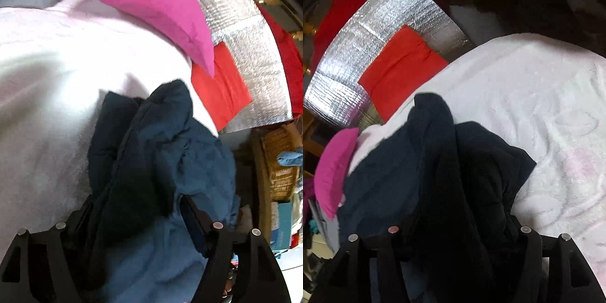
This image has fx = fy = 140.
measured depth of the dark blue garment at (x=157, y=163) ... 12.1 centimetres
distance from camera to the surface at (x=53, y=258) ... 3.7 centimetres
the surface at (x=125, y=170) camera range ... 10.5 centimetres
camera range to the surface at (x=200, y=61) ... 33.1 centimetres
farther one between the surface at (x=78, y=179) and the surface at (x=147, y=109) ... the surface at (x=147, y=109)
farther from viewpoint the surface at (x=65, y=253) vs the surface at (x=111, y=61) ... the surface at (x=111, y=61)
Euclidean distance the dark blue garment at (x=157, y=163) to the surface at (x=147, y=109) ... 5.7 centimetres
